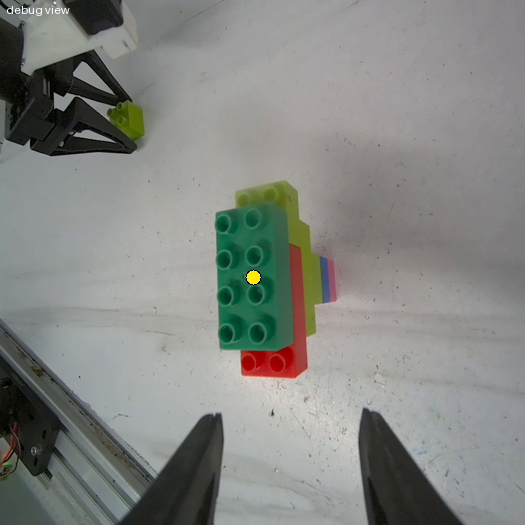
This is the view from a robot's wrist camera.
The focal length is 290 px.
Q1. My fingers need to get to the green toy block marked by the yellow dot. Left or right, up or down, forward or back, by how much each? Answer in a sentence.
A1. The displacement from the fingertips to the green toy block marked by the yellow dot in the end-effector frame is 1 in left, 1 in up and 2 in forward.

